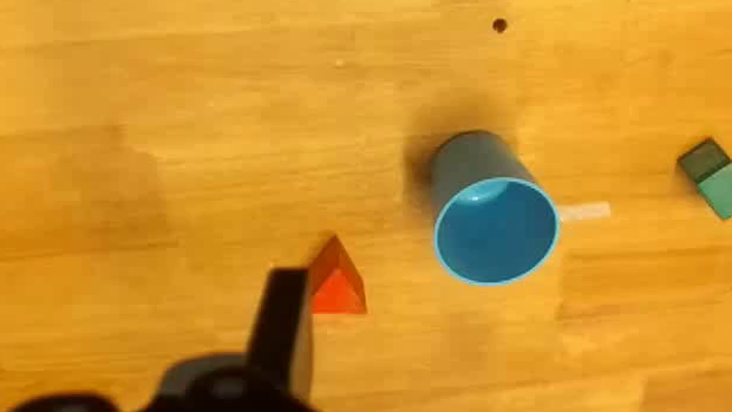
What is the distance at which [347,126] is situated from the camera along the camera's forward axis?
569 mm

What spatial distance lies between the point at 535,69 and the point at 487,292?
0.18m

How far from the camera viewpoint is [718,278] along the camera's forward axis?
0.64 meters

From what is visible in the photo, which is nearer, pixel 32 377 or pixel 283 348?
pixel 283 348

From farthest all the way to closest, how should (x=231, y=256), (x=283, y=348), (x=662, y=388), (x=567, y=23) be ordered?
1. (x=662, y=388)
2. (x=231, y=256)
3. (x=567, y=23)
4. (x=283, y=348)

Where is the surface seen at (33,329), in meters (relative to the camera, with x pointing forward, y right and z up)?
(0.638, -0.241, -0.091)

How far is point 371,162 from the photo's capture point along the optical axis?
0.58 m

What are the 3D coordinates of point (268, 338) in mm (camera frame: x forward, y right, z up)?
(129, -14, -20)

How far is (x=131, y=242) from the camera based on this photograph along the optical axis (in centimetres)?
60.5

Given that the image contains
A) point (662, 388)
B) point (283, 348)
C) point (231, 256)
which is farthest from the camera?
point (662, 388)

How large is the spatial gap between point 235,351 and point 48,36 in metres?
0.26

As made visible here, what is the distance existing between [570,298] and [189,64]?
32.3 centimetres

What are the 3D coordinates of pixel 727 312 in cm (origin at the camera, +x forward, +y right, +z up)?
(65.9, 28.0, -8.2)

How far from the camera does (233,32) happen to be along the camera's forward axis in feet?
1.76

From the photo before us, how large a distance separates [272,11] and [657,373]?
1.362 feet

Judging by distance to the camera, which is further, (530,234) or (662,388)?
(662,388)

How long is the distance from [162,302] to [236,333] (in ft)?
0.20

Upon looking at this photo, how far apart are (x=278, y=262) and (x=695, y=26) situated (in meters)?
0.32

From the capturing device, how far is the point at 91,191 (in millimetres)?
584

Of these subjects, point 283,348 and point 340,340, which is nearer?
point 283,348

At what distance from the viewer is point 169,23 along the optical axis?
0.53 metres

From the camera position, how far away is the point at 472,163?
0.54m

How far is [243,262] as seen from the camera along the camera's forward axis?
0.61 metres
